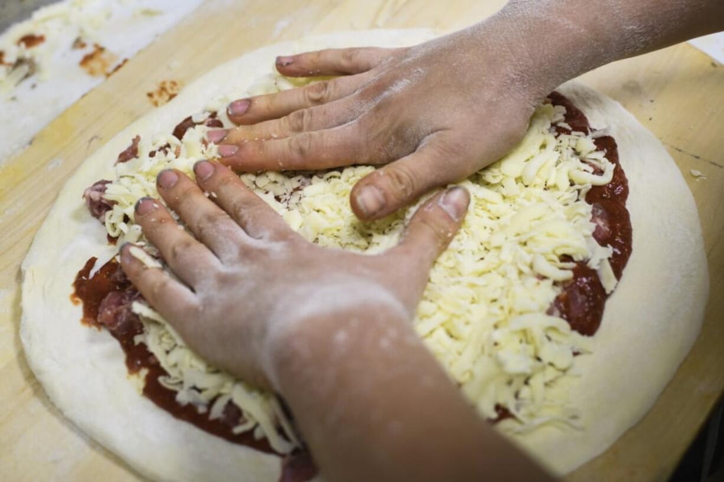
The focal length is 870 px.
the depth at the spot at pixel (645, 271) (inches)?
18.7 inches
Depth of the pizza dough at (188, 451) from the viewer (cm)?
44.6 centimetres
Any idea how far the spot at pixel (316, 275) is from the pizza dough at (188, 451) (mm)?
121 millimetres
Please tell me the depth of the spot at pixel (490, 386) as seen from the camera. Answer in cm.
42.7 centimetres
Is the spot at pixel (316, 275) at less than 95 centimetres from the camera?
yep
